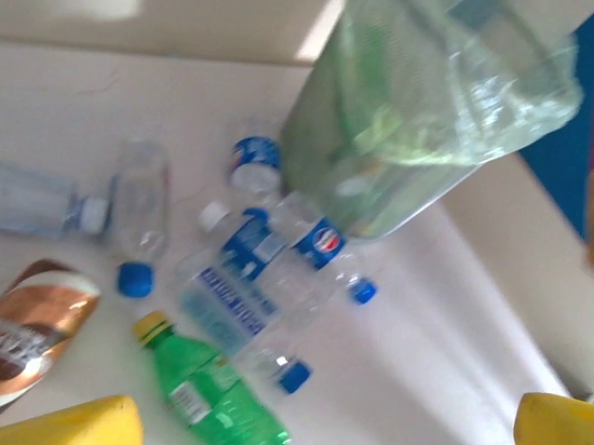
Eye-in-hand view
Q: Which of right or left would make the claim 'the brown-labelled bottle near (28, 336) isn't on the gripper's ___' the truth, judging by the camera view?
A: Right
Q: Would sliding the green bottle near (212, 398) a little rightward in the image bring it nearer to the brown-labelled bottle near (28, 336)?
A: No
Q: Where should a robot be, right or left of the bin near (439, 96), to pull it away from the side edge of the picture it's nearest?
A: Left
